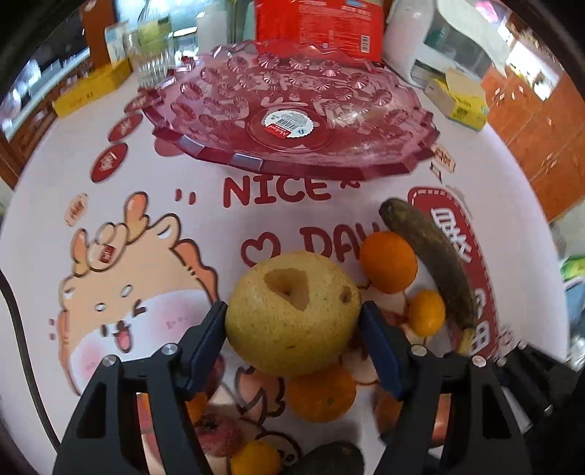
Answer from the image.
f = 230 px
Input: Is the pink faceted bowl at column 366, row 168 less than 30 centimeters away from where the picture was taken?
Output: Yes
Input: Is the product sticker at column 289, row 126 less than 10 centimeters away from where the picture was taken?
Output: No
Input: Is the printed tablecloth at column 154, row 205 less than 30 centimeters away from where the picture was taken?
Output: Yes
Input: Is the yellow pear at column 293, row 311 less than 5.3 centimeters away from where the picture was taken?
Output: No
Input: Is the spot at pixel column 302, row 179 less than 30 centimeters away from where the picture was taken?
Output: Yes
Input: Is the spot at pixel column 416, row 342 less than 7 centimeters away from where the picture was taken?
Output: No
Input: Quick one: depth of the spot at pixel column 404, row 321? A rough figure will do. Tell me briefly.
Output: Looks like 16 centimeters.
